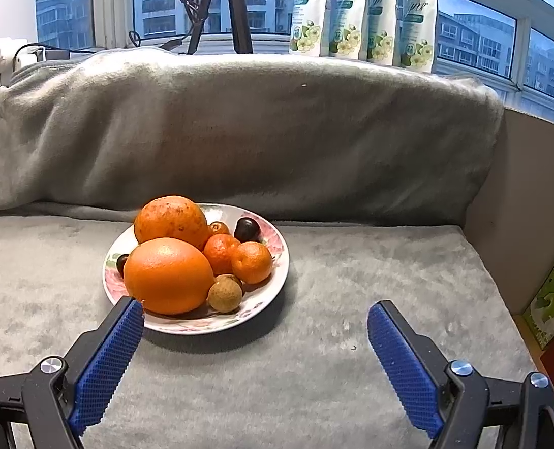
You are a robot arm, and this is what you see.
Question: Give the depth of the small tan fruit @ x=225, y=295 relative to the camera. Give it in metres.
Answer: Roughly 0.242 metres from the viewpoint.

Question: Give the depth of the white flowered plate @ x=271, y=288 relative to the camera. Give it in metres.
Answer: Roughly 0.266 metres from the viewpoint.

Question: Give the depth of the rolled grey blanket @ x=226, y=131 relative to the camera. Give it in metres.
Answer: Roughly 0.327 metres from the viewpoint.

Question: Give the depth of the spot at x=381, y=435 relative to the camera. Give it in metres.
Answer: Roughly 0.178 metres from the viewpoint.

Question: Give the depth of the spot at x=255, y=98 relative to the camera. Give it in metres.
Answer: Roughly 0.310 metres from the viewpoint.

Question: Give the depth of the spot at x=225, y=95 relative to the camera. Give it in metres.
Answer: Roughly 0.306 metres from the viewpoint.

